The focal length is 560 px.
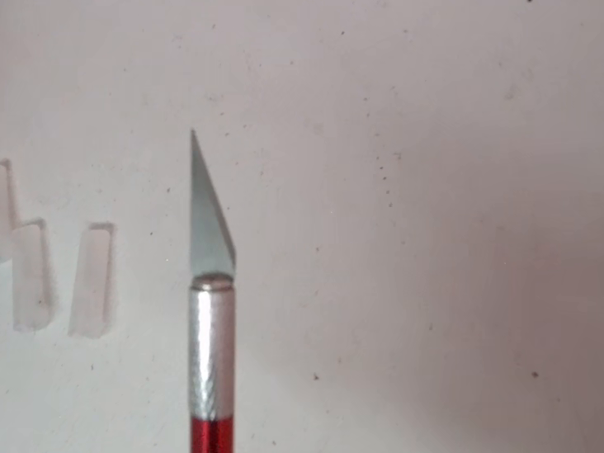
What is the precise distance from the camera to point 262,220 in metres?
0.219

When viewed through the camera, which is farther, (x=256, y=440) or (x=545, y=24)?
(x=545, y=24)

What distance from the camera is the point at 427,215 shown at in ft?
0.706

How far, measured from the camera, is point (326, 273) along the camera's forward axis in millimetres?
212

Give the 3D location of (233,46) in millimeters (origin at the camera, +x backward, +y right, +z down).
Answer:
(-240, -31, -74)

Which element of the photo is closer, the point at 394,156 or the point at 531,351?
the point at 531,351

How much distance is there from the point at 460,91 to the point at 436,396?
0.108 meters

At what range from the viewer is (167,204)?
22.4 cm

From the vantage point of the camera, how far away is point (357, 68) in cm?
23.2

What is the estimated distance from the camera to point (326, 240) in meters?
0.215

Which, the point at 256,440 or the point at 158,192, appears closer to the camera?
the point at 256,440

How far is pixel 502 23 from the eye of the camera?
0.232m

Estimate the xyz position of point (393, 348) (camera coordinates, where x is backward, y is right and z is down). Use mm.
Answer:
(-205, 30, 40)

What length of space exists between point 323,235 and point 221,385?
0.129 metres

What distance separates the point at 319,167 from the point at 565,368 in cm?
10.5

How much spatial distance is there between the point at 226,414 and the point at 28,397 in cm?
15.6

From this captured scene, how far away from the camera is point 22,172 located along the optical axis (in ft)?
0.761
